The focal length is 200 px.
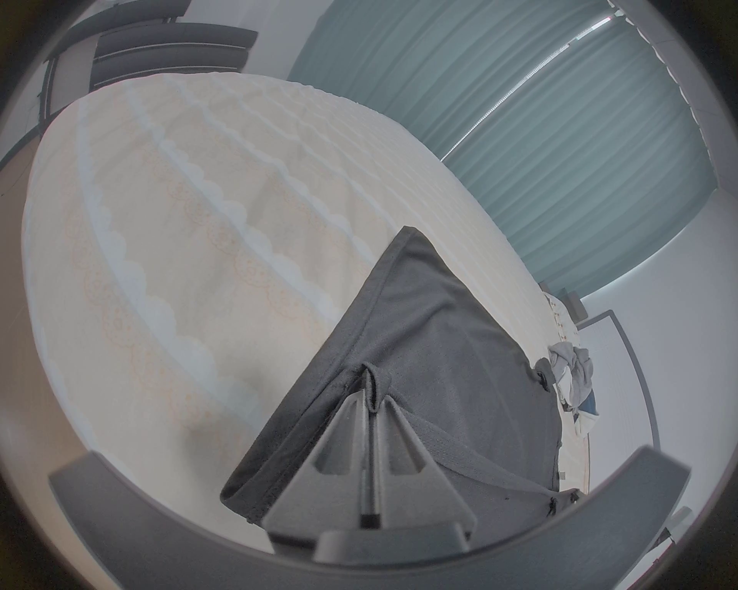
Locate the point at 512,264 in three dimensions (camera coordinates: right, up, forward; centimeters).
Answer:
(58.0, 12.5, 68.5)

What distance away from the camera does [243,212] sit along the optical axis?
4.83 inches

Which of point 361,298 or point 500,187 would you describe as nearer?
point 361,298

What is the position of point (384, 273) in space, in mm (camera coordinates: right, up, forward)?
(14, 19, 172)

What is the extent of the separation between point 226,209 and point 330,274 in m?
0.090

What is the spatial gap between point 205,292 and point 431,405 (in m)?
0.167

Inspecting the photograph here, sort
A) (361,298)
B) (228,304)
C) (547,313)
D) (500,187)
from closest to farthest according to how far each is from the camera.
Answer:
(228,304) → (361,298) → (547,313) → (500,187)

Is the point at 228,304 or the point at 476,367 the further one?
the point at 476,367

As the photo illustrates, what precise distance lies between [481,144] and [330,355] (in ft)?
5.669

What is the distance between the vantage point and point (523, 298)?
539mm

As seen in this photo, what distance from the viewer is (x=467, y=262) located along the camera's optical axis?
0.339 metres

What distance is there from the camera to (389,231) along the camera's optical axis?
0.223 m

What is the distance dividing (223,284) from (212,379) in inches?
2.03

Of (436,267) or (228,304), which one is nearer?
(228,304)

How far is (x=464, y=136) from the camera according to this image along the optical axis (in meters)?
1.128

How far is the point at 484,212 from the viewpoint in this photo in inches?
35.37

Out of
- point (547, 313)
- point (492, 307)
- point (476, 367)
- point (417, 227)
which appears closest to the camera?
point (476, 367)

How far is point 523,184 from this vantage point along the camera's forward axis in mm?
1115

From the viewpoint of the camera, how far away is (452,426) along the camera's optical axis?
139 millimetres

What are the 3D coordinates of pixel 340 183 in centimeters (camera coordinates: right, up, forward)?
(-3.3, 13.0, 21.2)

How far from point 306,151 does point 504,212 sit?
5.421 feet

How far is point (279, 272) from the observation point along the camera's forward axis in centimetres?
12.3

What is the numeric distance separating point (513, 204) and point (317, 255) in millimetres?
1720
